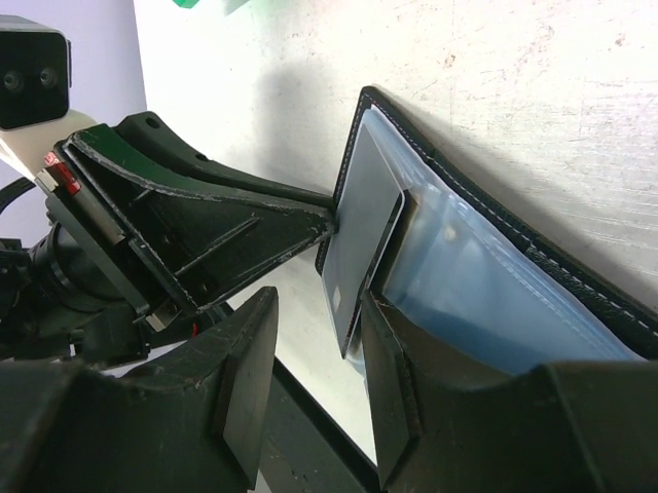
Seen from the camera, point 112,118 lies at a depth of 67 cm.
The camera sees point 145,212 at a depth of 19 cm.
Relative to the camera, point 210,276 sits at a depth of 20 cm.
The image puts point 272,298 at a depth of 14 cm.
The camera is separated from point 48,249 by 22 cm.
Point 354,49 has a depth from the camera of 17 cm.
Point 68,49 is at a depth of 20 cm.
